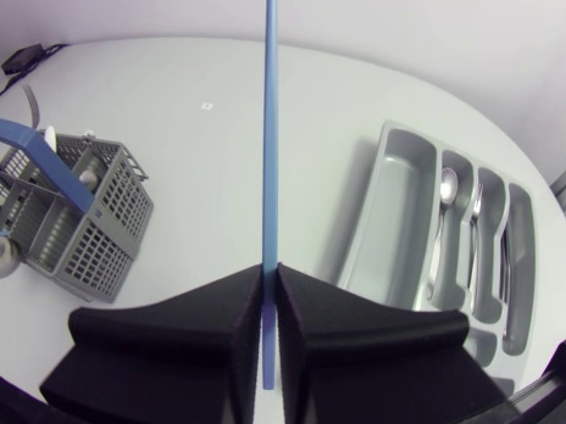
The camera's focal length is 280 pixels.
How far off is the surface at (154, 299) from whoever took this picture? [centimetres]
28.1
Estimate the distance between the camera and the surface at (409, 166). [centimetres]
38.8
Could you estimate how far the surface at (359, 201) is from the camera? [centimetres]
35.8
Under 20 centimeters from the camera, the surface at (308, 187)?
no
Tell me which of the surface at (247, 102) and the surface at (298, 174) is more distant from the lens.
surface at (247, 102)
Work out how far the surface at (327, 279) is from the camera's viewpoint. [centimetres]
30.5
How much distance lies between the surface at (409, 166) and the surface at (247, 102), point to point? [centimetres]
28.6
